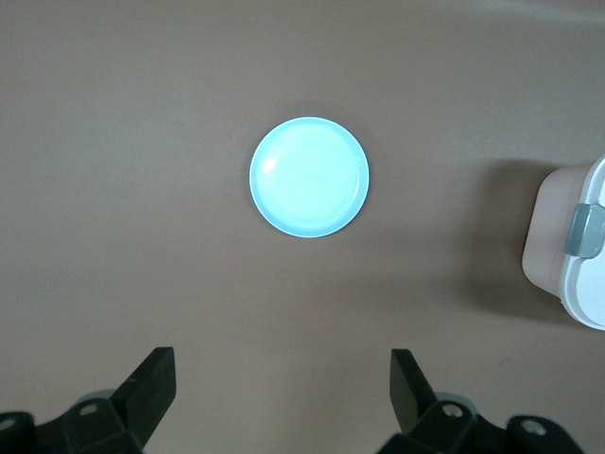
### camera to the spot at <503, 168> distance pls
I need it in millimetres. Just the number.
585

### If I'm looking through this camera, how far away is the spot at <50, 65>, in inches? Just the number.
22.1

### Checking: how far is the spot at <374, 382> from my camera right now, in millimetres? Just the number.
625

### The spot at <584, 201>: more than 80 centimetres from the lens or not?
No.

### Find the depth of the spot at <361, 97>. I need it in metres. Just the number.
0.571

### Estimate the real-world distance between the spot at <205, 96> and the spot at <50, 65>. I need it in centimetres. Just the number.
24.3

